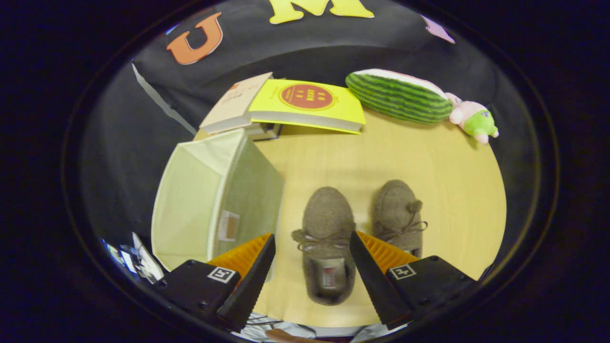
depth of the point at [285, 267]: 9 inches
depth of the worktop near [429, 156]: 11 inches
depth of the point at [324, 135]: 14 inches
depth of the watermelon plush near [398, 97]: 10 inches
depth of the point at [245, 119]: 12 inches
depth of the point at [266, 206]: 10 inches
